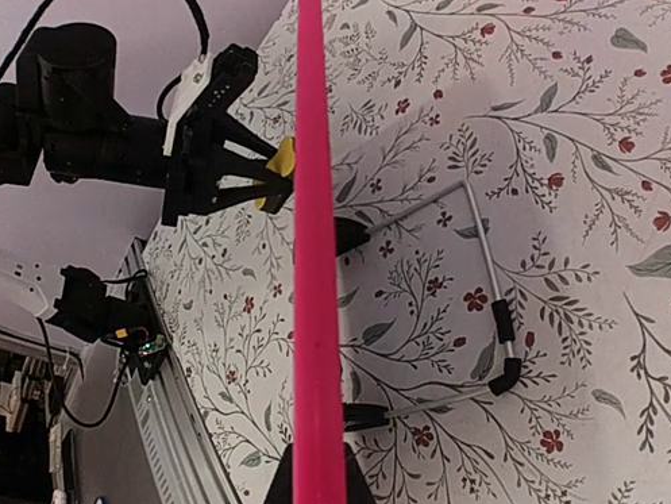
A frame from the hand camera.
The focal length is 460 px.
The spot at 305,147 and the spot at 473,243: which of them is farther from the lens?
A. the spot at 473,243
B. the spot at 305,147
A. the spot at 473,243
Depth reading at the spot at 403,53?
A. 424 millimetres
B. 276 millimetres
A. 424 millimetres
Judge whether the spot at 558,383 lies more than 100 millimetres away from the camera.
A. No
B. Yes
B. Yes
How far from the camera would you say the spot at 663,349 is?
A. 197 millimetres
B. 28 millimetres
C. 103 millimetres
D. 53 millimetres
A. 197 millimetres
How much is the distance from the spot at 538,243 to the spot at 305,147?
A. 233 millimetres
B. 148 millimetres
A. 233 millimetres
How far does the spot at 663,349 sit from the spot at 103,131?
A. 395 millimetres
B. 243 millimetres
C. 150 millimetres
A. 395 millimetres
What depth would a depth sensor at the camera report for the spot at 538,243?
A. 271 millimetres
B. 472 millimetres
A. 271 millimetres
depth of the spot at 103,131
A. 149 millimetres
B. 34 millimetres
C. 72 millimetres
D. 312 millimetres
D. 312 millimetres
